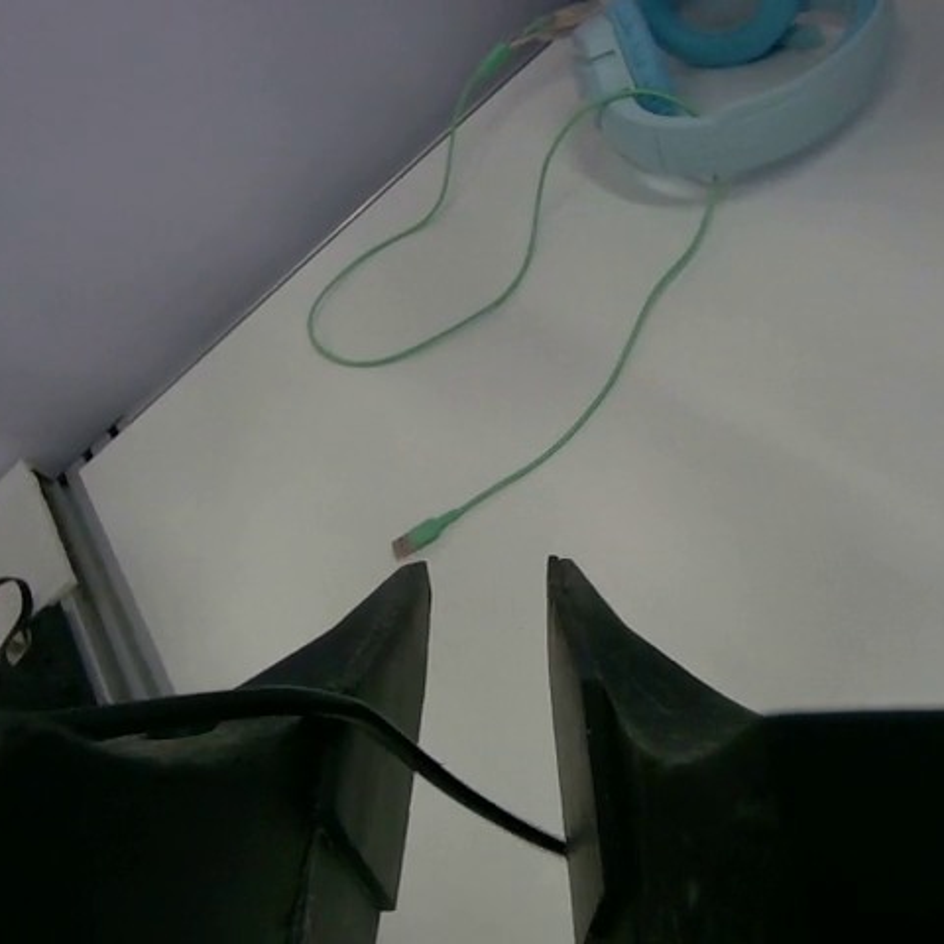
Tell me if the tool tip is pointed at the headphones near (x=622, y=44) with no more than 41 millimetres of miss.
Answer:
No.
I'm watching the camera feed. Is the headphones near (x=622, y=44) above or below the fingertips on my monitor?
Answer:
Above.
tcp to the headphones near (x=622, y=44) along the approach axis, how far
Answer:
Roughly 430 millimetres.
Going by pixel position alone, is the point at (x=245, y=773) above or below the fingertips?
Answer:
Below.
